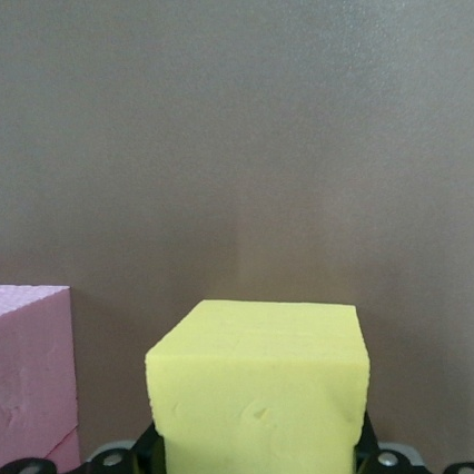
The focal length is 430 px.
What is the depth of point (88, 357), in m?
0.18
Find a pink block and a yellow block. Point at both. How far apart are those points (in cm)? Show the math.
Pink block: at (3, 353), depth ≈ 14.0 cm
Yellow block: at (258, 384), depth ≈ 11.8 cm
Gap across the image ≈ 8.6 cm
Depth gap = 14.0 - 11.8 = 2.2 cm
Total distance = √(gap across the image² + depth gap²) = √(8.6² + 2.2²) = 8.9 cm
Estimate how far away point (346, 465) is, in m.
0.12
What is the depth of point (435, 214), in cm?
16.7
